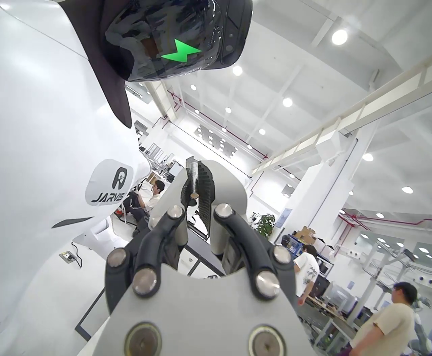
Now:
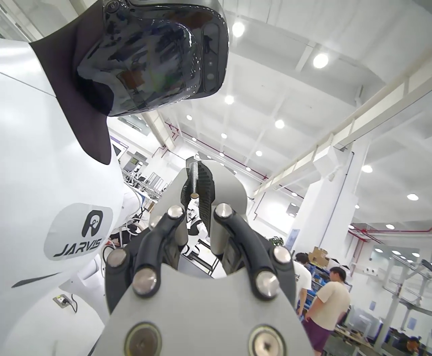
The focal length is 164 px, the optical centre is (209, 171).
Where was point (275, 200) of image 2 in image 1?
[272, 179]
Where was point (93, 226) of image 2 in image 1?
[120, 180]
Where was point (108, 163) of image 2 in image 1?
[130, 127]
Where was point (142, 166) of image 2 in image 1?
[142, 136]
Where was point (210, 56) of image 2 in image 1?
[231, 28]
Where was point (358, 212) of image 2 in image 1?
[351, 198]
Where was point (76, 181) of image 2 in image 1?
[108, 140]
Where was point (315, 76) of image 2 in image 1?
[332, 53]
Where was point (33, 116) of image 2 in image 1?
[72, 77]
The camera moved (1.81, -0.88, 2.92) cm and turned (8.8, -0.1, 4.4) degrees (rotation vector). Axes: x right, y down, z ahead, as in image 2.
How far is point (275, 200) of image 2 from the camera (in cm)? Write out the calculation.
In image 1: (272, 179)
Lens distortion: small
Corrected for the turn = (272, 179) rotated by (-8.8, 0.1, -4.4) degrees = (275, 200)
Parallax in x = 275 - 275 = 0 px, too small to triangulate
Depth by eye: about 778.4 cm
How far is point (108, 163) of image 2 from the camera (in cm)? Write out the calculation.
In image 1: (130, 127)
Lens distortion: small
Corrected for the turn = (130, 127) rotated by (-8.8, 0.1, -4.4) degrees = (130, 159)
Parallax in x = 130 - 108 = 22 px
Pixels from centre = 130 - 209 = -79 px
Depth = (focal length * move right - pixels from centre * move ahead) / parallax = (164 * 1.81 - (-79) * 2.92) / 22 = (296.84 - (-230.68)) / 22 = 527.52 / 22 = 24.0 cm
